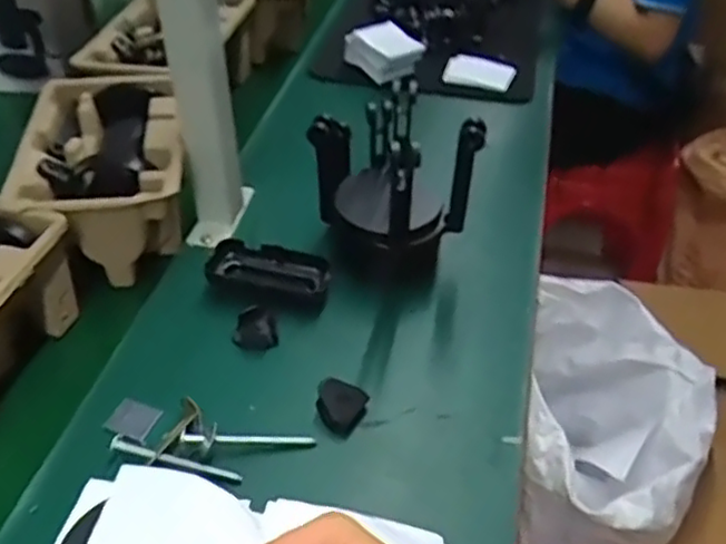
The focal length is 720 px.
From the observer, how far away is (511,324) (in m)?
0.679

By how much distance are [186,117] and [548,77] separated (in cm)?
50.5

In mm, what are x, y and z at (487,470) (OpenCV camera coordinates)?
(92, 147, 535)

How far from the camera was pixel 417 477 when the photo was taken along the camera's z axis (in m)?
0.532

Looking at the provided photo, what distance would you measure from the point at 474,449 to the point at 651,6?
775 millimetres

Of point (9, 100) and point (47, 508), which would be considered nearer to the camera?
point (47, 508)

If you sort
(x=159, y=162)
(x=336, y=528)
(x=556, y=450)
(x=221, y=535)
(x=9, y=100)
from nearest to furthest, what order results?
(x=336, y=528) < (x=221, y=535) < (x=159, y=162) < (x=556, y=450) < (x=9, y=100)

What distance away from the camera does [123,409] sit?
0.570 meters

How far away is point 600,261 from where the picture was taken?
1.483m

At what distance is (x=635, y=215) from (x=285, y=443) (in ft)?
2.943

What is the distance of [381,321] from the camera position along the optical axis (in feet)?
2.088

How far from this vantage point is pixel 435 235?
639 mm

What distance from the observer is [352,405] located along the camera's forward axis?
0.562 m

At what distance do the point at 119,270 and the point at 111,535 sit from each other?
0.290 metres

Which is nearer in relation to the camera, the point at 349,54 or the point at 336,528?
the point at 336,528

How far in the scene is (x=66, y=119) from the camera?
71.1 centimetres

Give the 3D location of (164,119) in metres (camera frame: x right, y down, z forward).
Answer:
(-0.189, -0.144, 0.688)

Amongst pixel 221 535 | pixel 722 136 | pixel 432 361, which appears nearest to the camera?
pixel 221 535

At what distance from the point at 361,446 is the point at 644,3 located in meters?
0.825

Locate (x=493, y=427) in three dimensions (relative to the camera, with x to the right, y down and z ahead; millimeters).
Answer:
(101, 120, 561)

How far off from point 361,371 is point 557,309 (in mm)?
489

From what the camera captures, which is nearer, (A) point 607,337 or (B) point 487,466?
(B) point 487,466

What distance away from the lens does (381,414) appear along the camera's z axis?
56.6 cm
